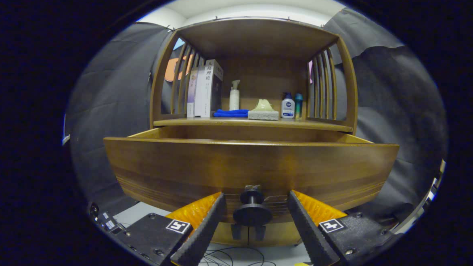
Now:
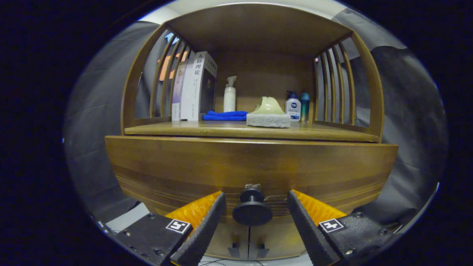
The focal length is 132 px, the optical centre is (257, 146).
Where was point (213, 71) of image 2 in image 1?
[220, 75]
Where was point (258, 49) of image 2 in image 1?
[258, 56]
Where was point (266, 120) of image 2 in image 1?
[261, 115]
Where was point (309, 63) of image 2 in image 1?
[303, 67]
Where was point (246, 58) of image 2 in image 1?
[248, 63]
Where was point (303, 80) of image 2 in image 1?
[297, 82]
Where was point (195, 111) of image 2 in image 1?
[207, 109]
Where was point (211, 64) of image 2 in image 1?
[218, 70]
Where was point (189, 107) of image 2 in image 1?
[202, 106]
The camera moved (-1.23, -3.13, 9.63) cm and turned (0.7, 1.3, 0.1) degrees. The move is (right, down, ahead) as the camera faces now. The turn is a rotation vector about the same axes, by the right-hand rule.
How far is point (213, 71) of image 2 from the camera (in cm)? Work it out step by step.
Same point in image 1: (220, 75)
Lens distortion: too large to triangulate
Estimated depth: about 40.3 cm
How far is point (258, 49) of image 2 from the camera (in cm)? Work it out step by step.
Same point in image 1: (258, 56)
Lens distortion: too large to triangulate
Estimated depth: about 42.4 cm
